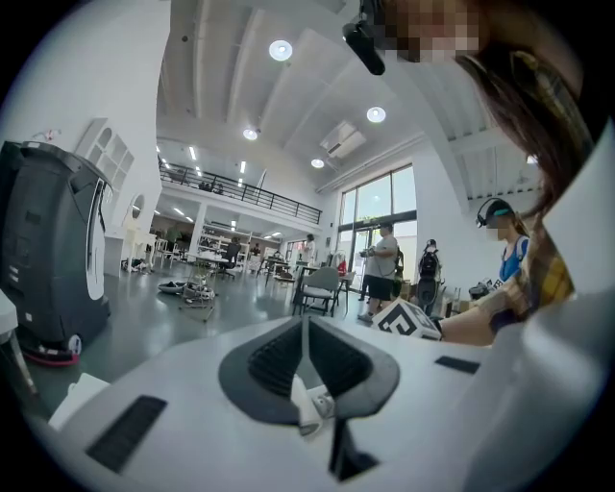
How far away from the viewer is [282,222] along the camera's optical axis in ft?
19.590

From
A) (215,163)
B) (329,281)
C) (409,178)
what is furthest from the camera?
(215,163)

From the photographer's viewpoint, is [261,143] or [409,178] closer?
[409,178]

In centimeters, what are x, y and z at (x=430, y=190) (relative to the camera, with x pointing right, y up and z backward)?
(314.2, 139.0, -282.6)

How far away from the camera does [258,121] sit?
177.88 inches

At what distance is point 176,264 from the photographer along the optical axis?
11.868ft

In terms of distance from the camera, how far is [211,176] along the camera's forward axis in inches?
208.92

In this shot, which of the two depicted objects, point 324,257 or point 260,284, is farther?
point 324,257

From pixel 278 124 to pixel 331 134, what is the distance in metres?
2.200

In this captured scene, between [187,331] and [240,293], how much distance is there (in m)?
1.671

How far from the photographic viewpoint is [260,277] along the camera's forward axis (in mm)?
5290

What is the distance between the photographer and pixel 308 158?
6035mm

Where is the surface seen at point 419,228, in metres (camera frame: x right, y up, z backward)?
(2.841, 0.449, -3.053)

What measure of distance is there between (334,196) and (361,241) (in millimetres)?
2587

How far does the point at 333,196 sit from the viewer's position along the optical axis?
6473 millimetres

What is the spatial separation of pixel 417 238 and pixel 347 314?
8.409ft

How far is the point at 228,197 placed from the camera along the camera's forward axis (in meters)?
4.877

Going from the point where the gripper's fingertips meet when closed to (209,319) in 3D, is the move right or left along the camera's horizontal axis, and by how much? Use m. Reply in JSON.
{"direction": "left", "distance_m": 1.034}

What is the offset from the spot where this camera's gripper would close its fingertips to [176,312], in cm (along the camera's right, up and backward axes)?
(-136.4, -64.9, -103.8)

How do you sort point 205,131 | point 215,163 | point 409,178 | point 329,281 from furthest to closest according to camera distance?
point 215,163
point 205,131
point 409,178
point 329,281

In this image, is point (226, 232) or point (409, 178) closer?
point (409, 178)

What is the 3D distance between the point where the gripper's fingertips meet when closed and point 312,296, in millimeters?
1780

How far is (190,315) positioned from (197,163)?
26.038 ft

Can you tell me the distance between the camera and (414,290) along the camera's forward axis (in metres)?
2.686

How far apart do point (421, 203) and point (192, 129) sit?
8317mm

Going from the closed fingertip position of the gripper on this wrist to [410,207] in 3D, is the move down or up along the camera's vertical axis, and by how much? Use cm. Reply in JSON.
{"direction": "up", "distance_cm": 118.0}

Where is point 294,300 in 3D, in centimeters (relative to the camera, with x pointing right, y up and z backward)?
(-19.3, -98.2, -253.0)
